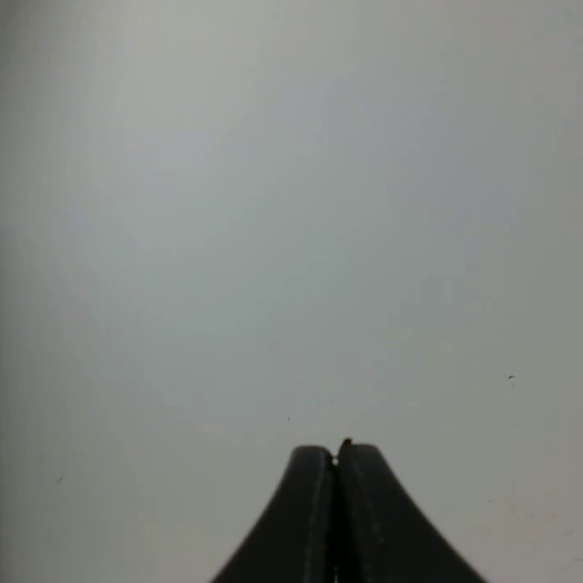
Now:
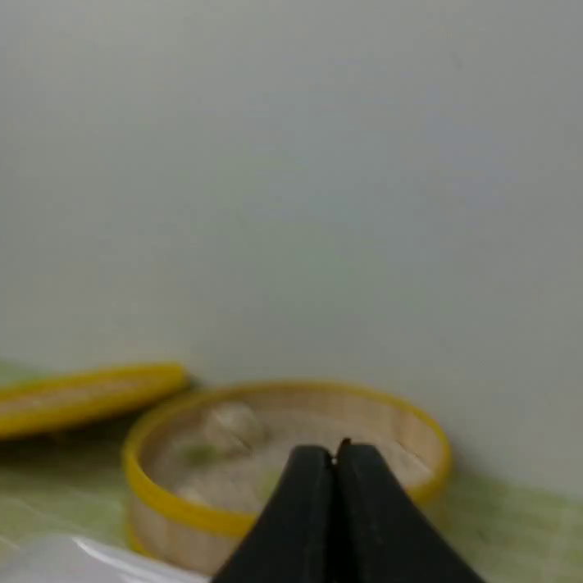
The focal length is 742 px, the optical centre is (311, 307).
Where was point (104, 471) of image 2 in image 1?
out of view
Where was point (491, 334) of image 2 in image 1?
out of view
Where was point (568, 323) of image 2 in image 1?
out of view
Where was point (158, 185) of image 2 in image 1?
hidden
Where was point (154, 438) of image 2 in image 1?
out of view
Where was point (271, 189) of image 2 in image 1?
hidden
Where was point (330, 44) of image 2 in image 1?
[420, 393]
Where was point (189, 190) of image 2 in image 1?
hidden
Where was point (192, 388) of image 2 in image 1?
out of view
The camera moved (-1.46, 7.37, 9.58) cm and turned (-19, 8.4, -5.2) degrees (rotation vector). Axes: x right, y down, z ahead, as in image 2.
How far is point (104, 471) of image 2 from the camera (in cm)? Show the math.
Same point in image 1: out of view, so can't triangulate
Estimated depth ~ 68.6 cm
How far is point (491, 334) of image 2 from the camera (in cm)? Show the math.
Same point in image 1: out of view, so can't triangulate
Estimated depth ~ 65.7 cm
